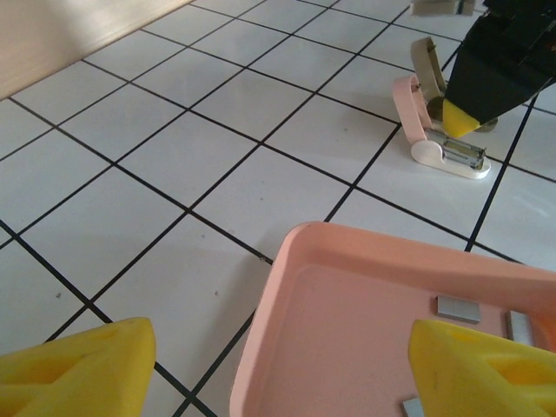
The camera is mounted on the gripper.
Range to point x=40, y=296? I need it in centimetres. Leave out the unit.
24.4
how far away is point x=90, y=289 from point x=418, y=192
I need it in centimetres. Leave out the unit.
26.7
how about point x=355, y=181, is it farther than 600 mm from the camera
No
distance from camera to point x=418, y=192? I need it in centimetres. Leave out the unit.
28.9
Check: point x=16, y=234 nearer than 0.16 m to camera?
No
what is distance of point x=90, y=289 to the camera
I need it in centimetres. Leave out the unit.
24.6
